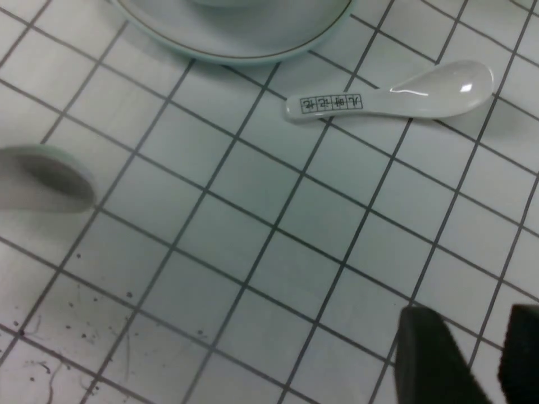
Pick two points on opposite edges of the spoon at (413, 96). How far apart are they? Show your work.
Actual size ≈ 12.7 cm
Edge pixels: (299, 121), (493, 80)
Apparent size = √((493 - 299)² + (121 - 80)²) = 198 px
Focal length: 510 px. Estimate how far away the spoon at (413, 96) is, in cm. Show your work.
Depth = focal length × actual size / apparent size = 510 × 12.7 / 198 = 32.7 cm
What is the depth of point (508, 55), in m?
0.373
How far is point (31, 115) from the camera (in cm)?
30.4
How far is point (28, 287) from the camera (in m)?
0.282
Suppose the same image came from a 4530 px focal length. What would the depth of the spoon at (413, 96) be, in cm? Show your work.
Depth = focal length × actual size / apparent size = 4530 × 12.7 / 198 = 290.6 cm
